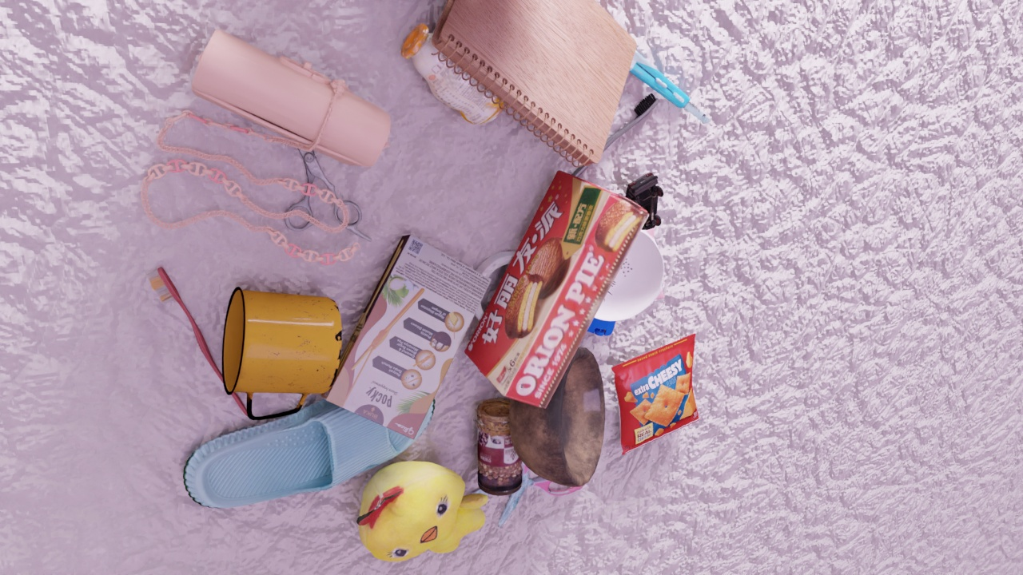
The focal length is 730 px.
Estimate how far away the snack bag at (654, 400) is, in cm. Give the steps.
Edge pixels: (694, 334), (622, 452)
Physical size across the view ≈ 18.6 cm
Apparent size = sqrt((694 - 622)^2 + (452 - 334)^2) = 138 px
Depth = focal length * physical size / apparent size = 730 * 18.6 / 138 = 98.4 cm
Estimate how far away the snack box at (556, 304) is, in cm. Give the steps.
Edge pixels: (605, 189), (497, 391)
Physical size across the view ≈ 24.6 cm
Apparent size = sqrt((605 - 497)^2 + (391 - 189)^2) = 229 px
Depth = focal length * physical size / apparent size = 730 * 24.6 / 229 = 78.4 cm
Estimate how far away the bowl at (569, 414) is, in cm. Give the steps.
Edge pixels: (581, 347), (581, 486)
Physical size across the view ≈ 16.5 cm
Apparent size = 486 - 347 = 139 px
Depth = focal length * physical size / apparent size = 730 * 16.5 / 139 = 86.7 cm
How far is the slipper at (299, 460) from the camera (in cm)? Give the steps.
Edge pixels: (189, 497), (383, 427)
Physical size across the view ≈ 22.2 cm
Apparent size = sqrt((383 - 189)^2 + (497 - 427)^2) = 206 px
Depth = focal length * physical size / apparent size = 730 * 22.2 / 206 = 78.7 cm
